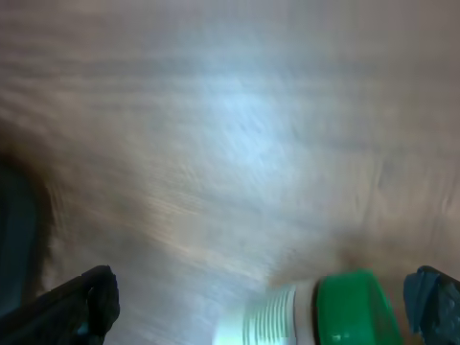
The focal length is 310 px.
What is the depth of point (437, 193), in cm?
17.2
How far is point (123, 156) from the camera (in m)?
0.266
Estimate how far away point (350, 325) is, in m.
0.130
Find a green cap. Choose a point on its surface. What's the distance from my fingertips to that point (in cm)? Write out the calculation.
Where the fingertips would meet: at (263, 283), depth ≈ 9.5 cm
Green cap: at (347, 310), depth ≈ 13.4 cm
Forward = object depth - fingertip depth = 13.4 - 9.5 = 3.9 cm
Right of the fingertips ≈ 3.6 cm
Down from the fingertips ≈ 2.6 cm
Total distance = sqrt(forward^2 + right^2 + down^2) = sqrt(3.9^2 + 3.6^2 + 2.6^2) = 5.9 cm
